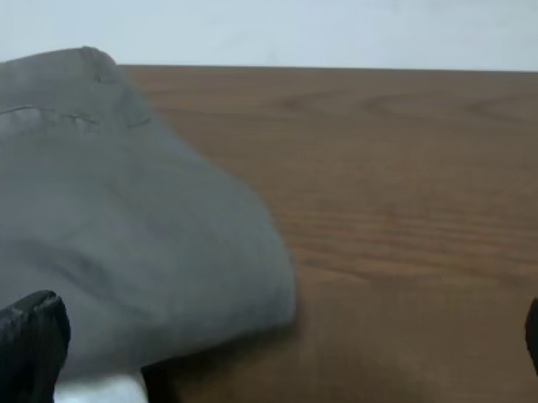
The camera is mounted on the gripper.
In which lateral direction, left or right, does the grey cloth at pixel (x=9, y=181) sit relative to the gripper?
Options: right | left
left
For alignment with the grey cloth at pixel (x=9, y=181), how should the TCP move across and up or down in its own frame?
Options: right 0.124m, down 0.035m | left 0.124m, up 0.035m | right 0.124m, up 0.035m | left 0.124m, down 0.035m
left 0.124m, down 0.035m
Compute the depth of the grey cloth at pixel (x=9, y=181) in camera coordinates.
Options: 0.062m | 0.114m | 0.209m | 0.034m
0.209m
